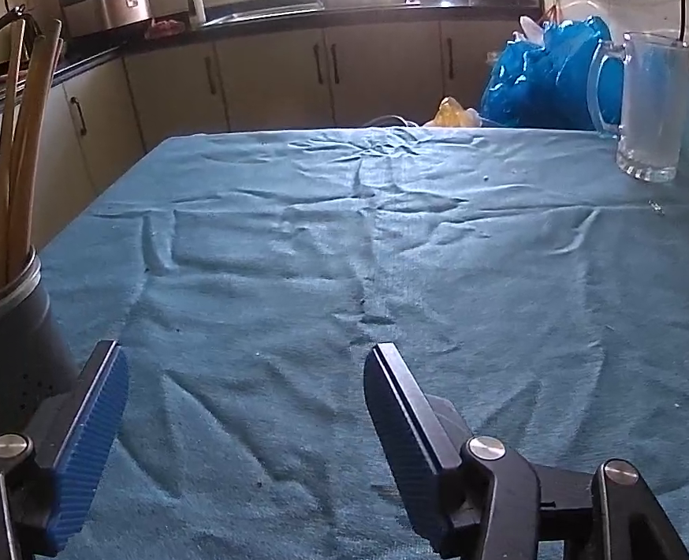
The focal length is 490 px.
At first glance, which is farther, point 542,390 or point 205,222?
point 205,222

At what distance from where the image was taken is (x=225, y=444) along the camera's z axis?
0.237 meters

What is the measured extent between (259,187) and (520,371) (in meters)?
0.324

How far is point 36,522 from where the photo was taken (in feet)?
0.194

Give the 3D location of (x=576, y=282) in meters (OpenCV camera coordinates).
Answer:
(0.174, 0.006, 0.332)

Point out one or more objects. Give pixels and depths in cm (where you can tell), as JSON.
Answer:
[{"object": "glass mug", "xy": [644, 114]}, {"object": "blue plastic bag", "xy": [545, 75], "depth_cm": 72.3}]

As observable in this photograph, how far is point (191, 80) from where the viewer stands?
148.7 cm

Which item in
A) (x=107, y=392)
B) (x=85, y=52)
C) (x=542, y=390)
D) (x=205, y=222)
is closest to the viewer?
(x=107, y=392)

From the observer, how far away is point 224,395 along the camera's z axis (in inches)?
10.41

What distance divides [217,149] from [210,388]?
394 millimetres

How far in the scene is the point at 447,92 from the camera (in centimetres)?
143.4

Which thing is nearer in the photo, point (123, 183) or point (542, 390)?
point (542, 390)

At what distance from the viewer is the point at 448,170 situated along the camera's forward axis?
0.495 meters

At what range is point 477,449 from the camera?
0.273 ft

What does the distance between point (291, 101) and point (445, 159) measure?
112.5 cm

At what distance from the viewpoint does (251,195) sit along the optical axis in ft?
1.545

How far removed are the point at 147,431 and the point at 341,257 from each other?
197 mm

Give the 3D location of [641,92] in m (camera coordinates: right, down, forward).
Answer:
(0.336, -0.185, 0.428)
